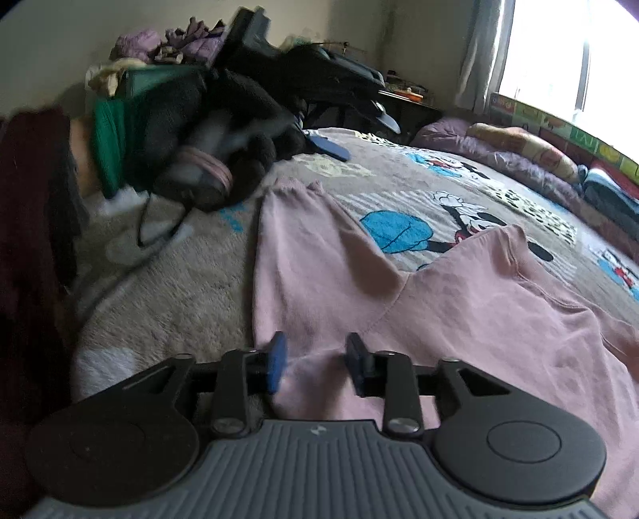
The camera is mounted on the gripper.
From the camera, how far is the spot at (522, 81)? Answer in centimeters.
114.2 centimeters
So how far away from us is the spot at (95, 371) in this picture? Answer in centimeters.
12.0 centimeters
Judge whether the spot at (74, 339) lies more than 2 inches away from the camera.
yes
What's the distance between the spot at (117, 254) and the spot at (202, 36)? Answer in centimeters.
111.2 centimeters
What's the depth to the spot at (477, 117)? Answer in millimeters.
1369 millimeters
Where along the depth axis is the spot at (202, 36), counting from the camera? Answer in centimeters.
81.8 centimeters
